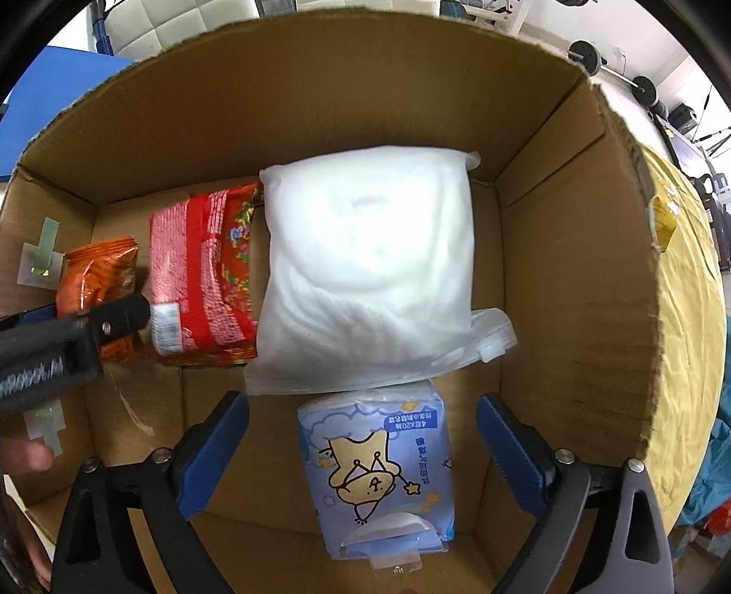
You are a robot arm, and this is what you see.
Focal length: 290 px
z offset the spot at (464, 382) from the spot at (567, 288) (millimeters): 58
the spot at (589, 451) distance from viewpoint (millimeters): 76
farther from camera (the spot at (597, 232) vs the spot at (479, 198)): spot at (479, 198)
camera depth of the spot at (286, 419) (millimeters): 156
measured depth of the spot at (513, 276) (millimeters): 149
